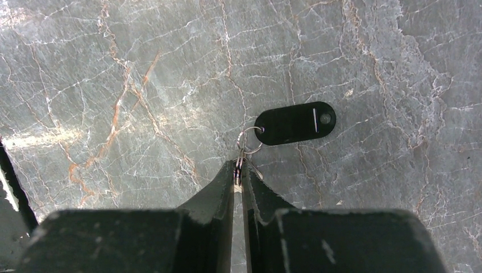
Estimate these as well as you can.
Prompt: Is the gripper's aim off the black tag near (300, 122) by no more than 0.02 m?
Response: Nope

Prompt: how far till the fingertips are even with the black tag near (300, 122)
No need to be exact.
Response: 2 cm

